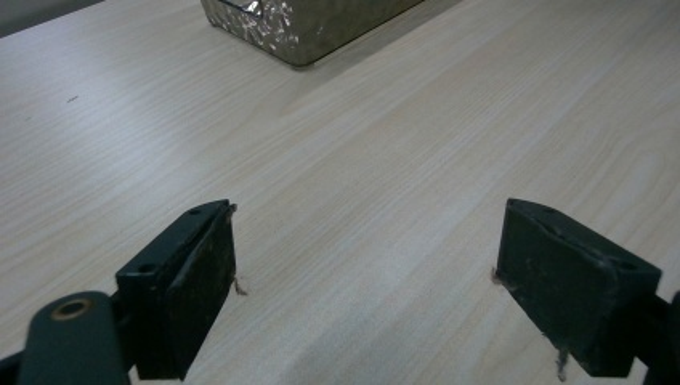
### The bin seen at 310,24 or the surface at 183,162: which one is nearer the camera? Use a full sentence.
Of the surface at 183,162 and the bin seen at 310,24, the one nearer the lens is the surface at 183,162.

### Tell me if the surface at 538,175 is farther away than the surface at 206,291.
yes

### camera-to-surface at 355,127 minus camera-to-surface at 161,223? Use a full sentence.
Compared with the surface at 161,223, the surface at 355,127 is farther from the lens by 0.038 m.

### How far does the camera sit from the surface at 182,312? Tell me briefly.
The scene depth at the surface at 182,312 is 0.069 m.

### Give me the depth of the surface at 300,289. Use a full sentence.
Looking through the camera, the surface at 300,289 is about 0.143 m away.

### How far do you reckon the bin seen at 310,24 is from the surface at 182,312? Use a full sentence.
The actual distance between the bin seen at 310,24 and the surface at 182,312 is close to 0.224 m.

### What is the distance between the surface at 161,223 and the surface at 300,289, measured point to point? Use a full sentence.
The direct distance between the surface at 161,223 and the surface at 300,289 works out to 0.084 m.

